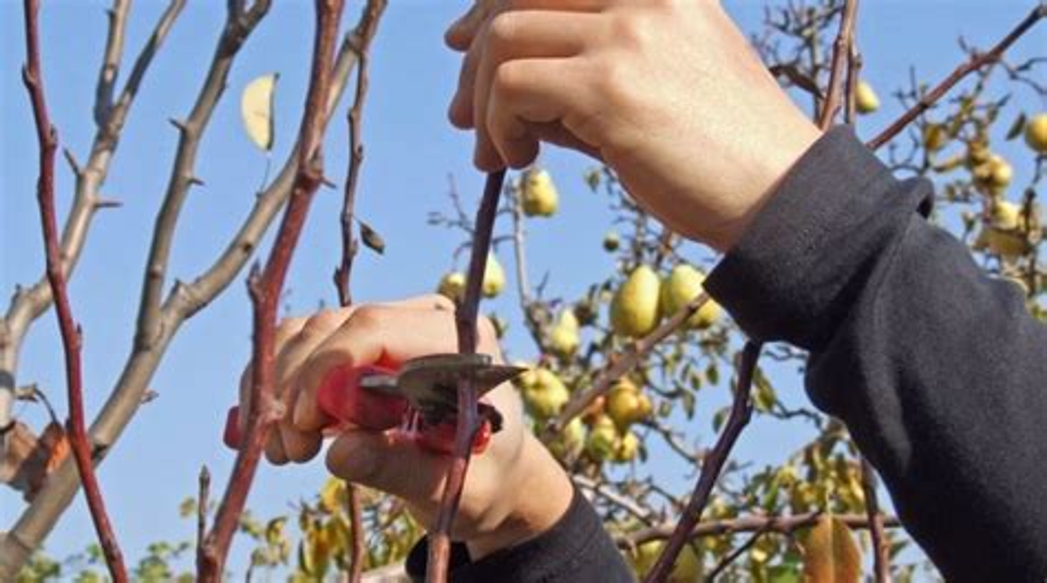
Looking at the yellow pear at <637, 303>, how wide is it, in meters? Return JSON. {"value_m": 0.062}
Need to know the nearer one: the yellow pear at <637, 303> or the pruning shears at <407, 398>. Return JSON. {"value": "pruning shears"}
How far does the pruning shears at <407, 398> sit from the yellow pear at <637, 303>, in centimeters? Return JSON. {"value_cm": 260.4}
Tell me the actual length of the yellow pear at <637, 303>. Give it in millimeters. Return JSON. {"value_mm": 98}
